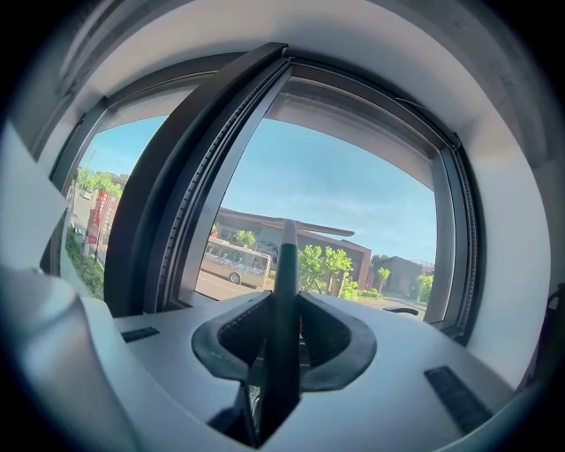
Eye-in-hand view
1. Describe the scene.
A fisheye view looks past a white gripper with dark jaws toward a dark-framed window in a pale wall. Outside, under a blue sky, there are low buildings, green trees and a bus on a road.
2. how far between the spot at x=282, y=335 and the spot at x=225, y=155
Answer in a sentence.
The estimated distance from the spot at x=225, y=155 to the spot at x=282, y=335 is 25.0cm.
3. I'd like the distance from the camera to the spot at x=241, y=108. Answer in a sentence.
In camera coordinates, the spot at x=241, y=108 has a depth of 19.4cm.
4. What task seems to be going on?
The gripper is facing a window, but the exact task isn't clear from this photo.
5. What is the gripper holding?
The dark jaws appear to be closed together, with no clearly visible object held between them.
